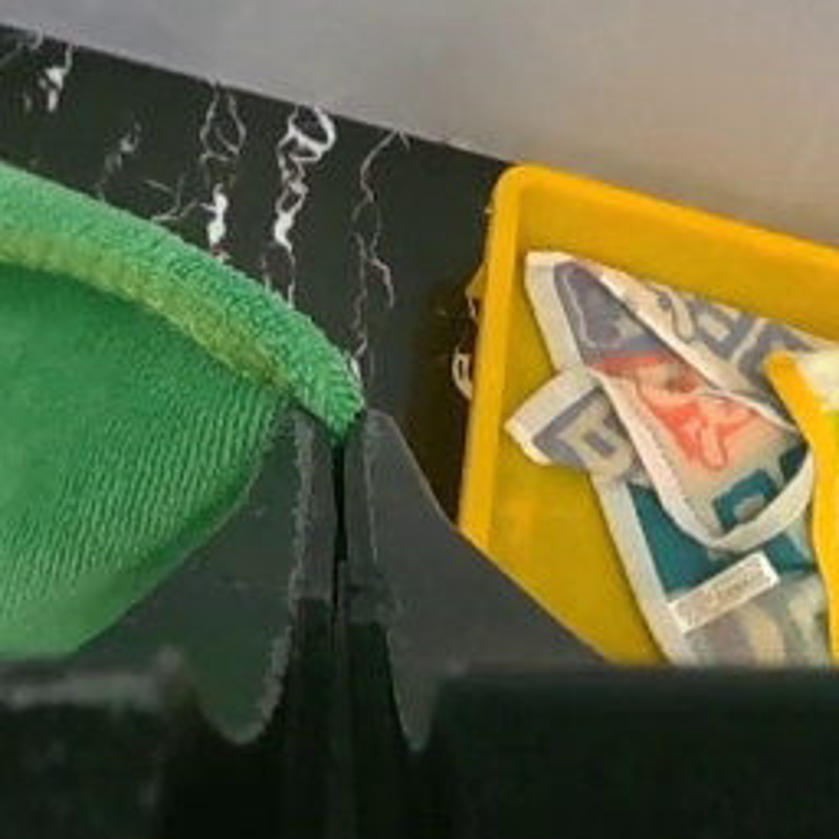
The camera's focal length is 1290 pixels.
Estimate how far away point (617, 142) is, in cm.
67.8
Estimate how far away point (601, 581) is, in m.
0.588
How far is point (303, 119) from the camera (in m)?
0.682
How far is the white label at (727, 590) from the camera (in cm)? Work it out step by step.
True span: about 5.2 cm
Edges: (677, 615), (774, 567)
Apparent span = sqrt((774 - 677)^2 + (615 - 567)^2) = 108 px
Depth = focal length * true span / apparent span = 1290 * 5.2 / 108 = 62.1 cm
